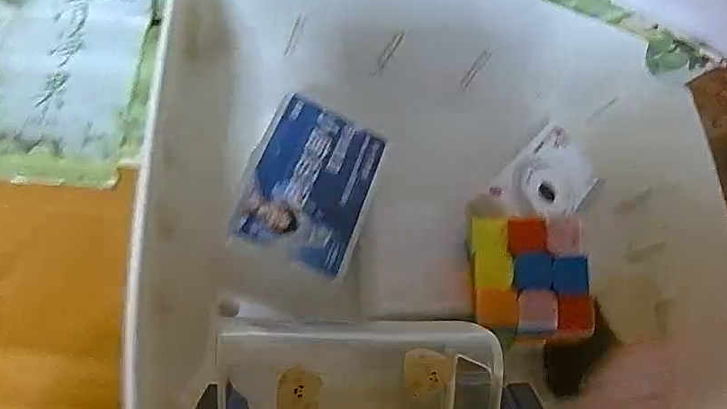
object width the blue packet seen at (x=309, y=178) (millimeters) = 56
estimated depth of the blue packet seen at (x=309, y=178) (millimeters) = 248
